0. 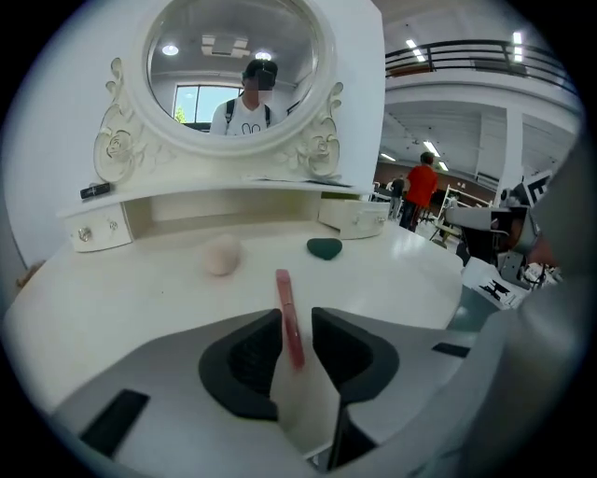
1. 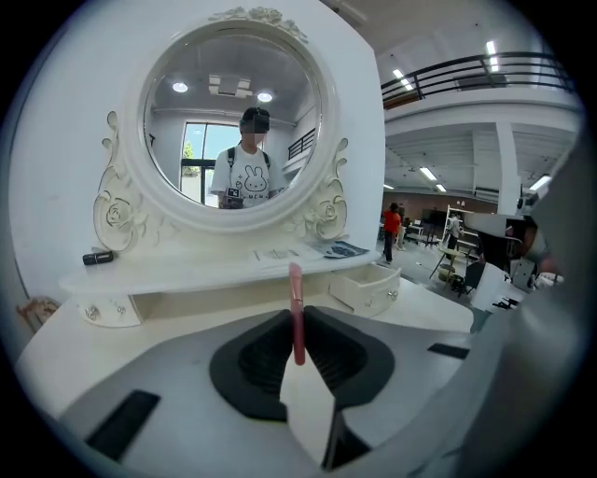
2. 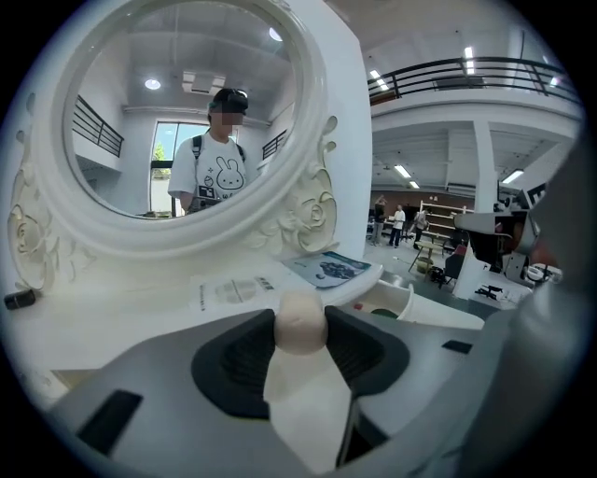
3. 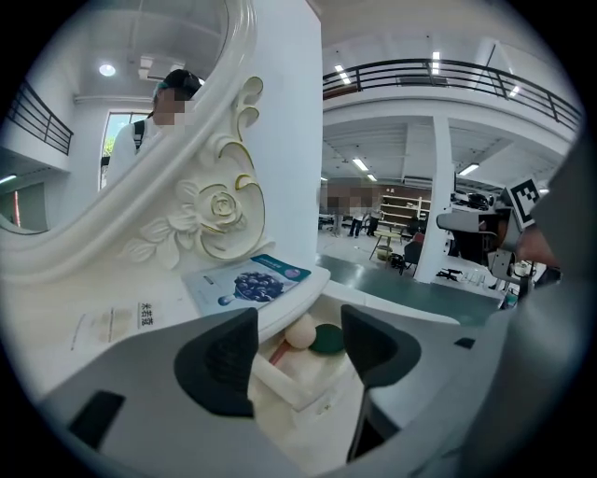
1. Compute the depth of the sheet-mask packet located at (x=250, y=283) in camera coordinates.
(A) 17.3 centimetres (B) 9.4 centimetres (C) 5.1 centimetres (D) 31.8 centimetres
(A)
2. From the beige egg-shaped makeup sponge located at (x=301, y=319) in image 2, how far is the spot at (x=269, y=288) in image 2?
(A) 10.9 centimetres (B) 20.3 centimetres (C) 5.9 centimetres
(A)
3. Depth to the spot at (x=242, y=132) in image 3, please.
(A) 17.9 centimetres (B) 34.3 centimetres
(A)
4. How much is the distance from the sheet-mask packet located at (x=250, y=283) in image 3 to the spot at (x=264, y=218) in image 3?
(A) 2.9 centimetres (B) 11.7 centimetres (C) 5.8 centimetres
(B)
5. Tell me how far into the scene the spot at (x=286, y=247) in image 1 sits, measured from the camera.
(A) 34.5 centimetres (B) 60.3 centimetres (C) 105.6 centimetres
(A)
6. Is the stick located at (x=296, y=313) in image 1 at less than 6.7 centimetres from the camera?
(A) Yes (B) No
(B)
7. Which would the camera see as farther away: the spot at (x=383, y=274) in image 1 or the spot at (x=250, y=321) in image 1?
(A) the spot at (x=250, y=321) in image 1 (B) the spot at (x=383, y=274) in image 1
(B)
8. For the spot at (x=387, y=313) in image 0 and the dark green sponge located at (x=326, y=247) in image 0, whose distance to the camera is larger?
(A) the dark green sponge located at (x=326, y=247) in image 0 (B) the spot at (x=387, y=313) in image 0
(A)
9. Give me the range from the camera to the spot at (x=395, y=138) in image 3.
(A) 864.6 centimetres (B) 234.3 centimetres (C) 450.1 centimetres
(B)
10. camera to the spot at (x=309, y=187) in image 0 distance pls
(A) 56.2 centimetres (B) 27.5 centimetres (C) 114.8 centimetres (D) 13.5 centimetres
(B)
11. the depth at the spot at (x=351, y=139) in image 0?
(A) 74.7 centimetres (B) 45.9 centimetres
(B)
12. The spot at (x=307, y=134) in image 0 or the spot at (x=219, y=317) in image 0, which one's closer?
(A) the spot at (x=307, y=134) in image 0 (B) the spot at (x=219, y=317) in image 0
(B)
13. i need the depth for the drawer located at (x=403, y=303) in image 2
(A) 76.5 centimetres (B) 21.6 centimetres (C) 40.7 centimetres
(B)
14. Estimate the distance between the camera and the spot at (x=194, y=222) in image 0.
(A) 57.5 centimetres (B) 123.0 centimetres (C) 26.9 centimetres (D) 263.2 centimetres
(C)
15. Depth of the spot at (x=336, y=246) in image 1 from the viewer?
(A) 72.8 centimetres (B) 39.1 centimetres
(B)
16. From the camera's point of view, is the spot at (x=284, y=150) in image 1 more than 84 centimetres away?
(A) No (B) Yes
(A)
